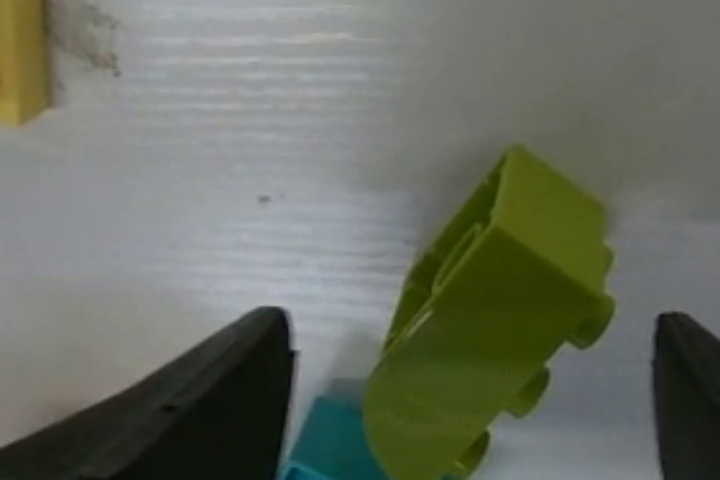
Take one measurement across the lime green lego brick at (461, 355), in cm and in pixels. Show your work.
Real size ≈ 5.2 cm
Edge pixels: (378, 456), (591, 198)
Size in pixels = √((591 - 378)² + (456 - 198)²) = 335 px
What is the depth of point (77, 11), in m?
0.162
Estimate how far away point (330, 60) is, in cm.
16.2
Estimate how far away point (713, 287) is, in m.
0.172
